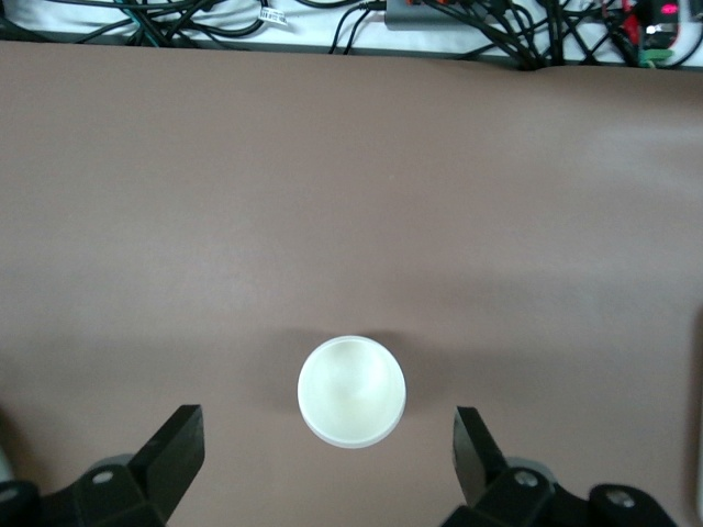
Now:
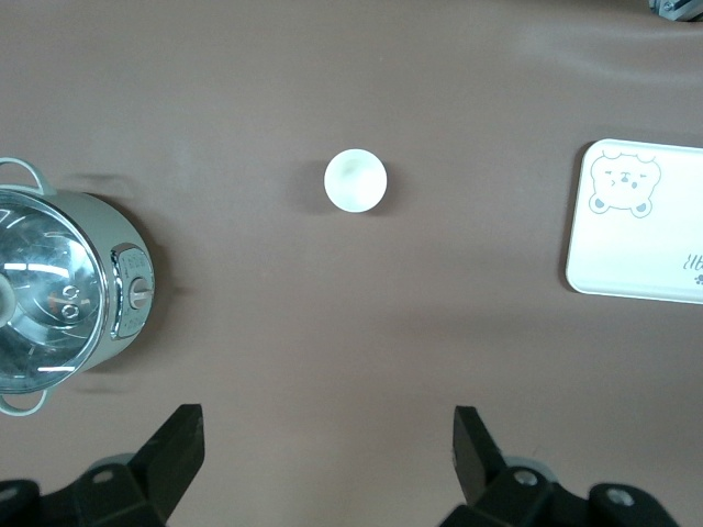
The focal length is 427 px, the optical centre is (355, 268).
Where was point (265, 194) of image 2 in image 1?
[211, 381]
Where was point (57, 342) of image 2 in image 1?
out of view
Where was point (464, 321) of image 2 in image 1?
out of view
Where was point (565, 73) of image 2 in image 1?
[668, 196]
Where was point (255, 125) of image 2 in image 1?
[199, 275]
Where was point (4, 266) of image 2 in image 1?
out of view
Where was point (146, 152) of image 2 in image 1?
[30, 314]
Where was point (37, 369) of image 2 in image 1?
out of view
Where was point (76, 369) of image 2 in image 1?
out of view
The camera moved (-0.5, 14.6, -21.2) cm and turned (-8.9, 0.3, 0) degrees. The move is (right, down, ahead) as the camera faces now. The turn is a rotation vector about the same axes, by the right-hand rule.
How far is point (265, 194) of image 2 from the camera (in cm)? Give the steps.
In image 1: (211, 381)
Lens distortion: small
Corrected for the turn = (211, 381) rotated by (8.9, -0.3, 0) degrees = (213, 312)
Shift in y = 312 - 194 = 118 px
Pixels from centre = 312 - 268 = 44 px
Depth = (focal length * move down - pixels from centre * move ahead) / shift = (427 * 14.6 - 44 * (-21.2)) / 118 = (6234.2 - (-932.8)) / 118 = 7167 / 118 = 60.7 cm
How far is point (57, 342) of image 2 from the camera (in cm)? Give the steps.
In image 1: out of view, so can't triangulate
Depth ~ 54.6 cm
